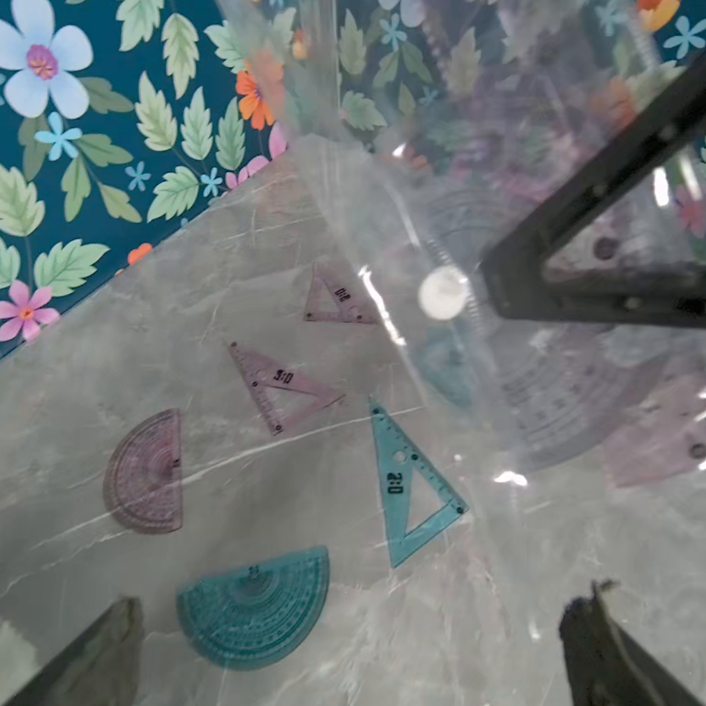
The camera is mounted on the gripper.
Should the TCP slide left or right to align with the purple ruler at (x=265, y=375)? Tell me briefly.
I'm going with left.

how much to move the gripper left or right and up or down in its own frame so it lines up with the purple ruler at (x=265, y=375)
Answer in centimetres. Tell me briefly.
Move 8.6 centimetres to the left and 11.2 centimetres down.

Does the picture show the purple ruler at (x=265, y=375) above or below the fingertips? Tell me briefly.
The purple ruler at (x=265, y=375) appears above the fingertips in the picture.

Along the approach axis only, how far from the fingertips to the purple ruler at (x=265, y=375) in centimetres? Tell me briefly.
The purple ruler at (x=265, y=375): 30.2 centimetres.

